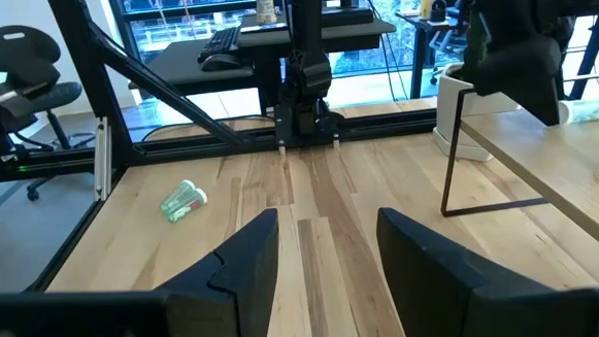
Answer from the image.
The distance between the lens and the surface at column 355, row 198 is 51.4 centimetres.
The distance between the lens and the surface at column 69, row 255 is 45.5 centimetres.
The distance between the lens and the surface at column 62, row 249 is 45.8 centimetres.
The distance between the lens and the surface at column 537, row 55 is 31.5 centimetres.
The distance between the lens and the surface at column 210, row 28 is 349.8 centimetres.
The distance between the lens and the surface at column 408, row 135 is 67.5 centimetres.
The 3D distance between the surface at column 408, row 135 and the surface at column 210, row 28 comes to 336.6 centimetres.
The distance from the camera to the surface at column 153, row 15 comes out to 339.2 centimetres.
